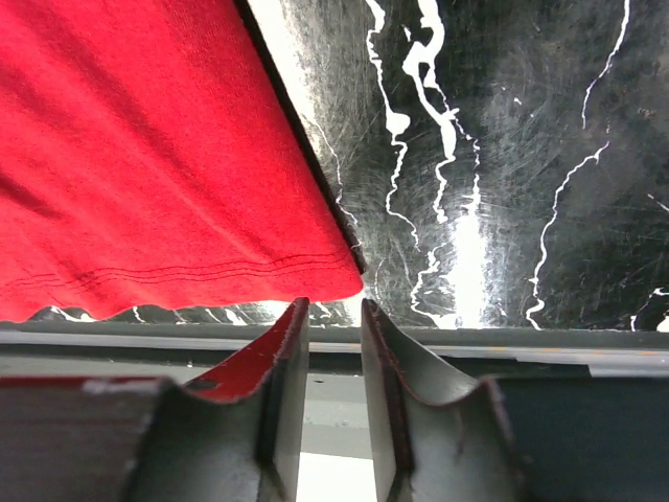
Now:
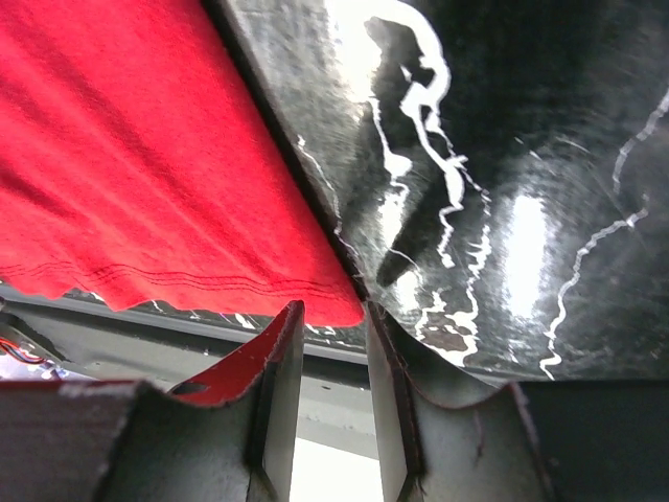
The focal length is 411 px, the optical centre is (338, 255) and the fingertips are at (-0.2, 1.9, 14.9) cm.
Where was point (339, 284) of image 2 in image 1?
[341, 253]
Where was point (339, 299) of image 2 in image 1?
[341, 268]
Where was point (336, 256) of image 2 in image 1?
[337, 225]
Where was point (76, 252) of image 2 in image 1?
[59, 257]
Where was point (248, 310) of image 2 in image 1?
[245, 298]
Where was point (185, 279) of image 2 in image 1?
[179, 273]
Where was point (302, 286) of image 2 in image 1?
[304, 260]
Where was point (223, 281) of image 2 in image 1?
[220, 269]
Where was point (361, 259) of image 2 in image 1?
[360, 227]
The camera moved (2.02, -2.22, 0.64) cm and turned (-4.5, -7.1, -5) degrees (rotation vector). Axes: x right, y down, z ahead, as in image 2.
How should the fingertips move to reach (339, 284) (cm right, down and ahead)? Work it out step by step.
Match in image 1: (341, 253)
Lens distortion: small
Corrected for the turn = (341, 253) rotated by (4.5, 7.1, 5) degrees = (394, 223)
Disparity in y = 223 - 284 = -61 px
Pixels from centre = 223 - 255 = -32 px
Depth = (focal length * move down - pixels from centre * move ahead) / disparity = (411 * (-2.22) - (-32) * 0.64) / (-61) = (-912.42 - (-20.48)) / (-61) = -891.94 / (-61) = 14.6 cm
Right of the camera = (x - centre x) * depth / focal length = (339 - 338) * 14.6 / 411 = 0.0 cm
Down from the camera = (y - centre y) * depth / focal length = (284 - 255) * 14.6 / 411 = 1.0 cm
From the fingertips = (right, down, depth) - fingertips = (0.0, 1.0, 14.6) - (-0.2, 1.9, 14.9) = (0.2, -0.9, -0.3) cm
Between the fingers? yes
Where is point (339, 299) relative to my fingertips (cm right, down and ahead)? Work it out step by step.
Match in image 1: (341, 268)
Lens distortion: small
Corrected for the turn = (341, 268) rotated by (4.5, 7.1, 5) degrees = (392, 238)
Disparity in y = 238 - 299 = -61 px
Pixels from centre = 238 - 255 = -17 px
Depth = (focal length * move down - pixels from centre * move ahead) / disparity = (411 * (-2.22) - (-17) * 0.64) / (-61) = (-912.42 - (-10.88)) / (-61) = -901.54 / (-61) = 14.8 cm
Right of the camera = (x - centre x) * depth / focal length = (339 - 338) * 14.8 / 411 = 0.0 cm
Down from the camera = (y - centre y) * depth / focal length = (299 - 255) * 14.8 / 411 = 1.6 cm
From the fingertips = (right, down, depth) - fingertips = (0.0, 1.6, 14.8) - (-0.2, 1.9, 14.9) = (0.2, -0.3, -0.1) cm
Between the fingers? yes
